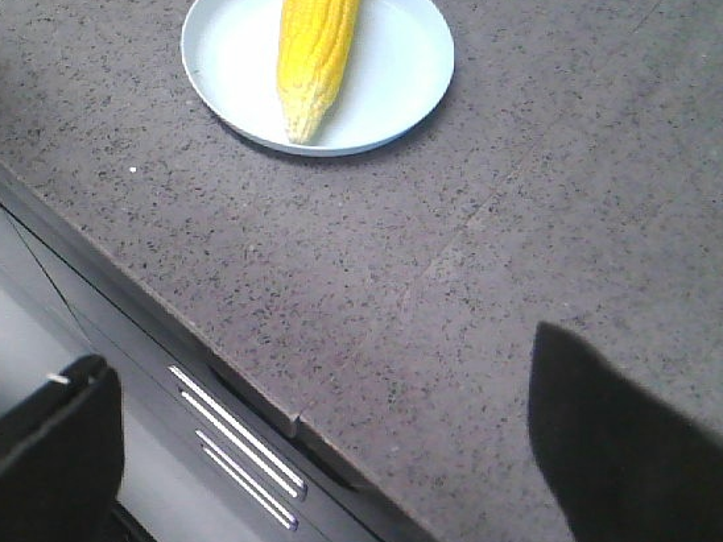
Quick check: is the plate seen at (399, 69) to the left of the end effector?
Options: Yes | No
Answer: No
Hey, how would you shift the corn seen at (319, 7) so it ends up where the plate seen at (399, 69) is? Use the camera's left/right, up/down and forward/back.
Options: left: 5.5 cm, then down: 2.9 cm, then forward: 4.2 cm | left: 5.5 cm, then up: 2.9 cm, then forward: 4.2 cm | right: 5.5 cm, then down: 2.9 cm, then forward: 4.2 cm | right: 5.5 cm, then up: 2.9 cm, then forward: 4.2 cm
Answer: right: 5.5 cm, then down: 2.9 cm, then forward: 4.2 cm
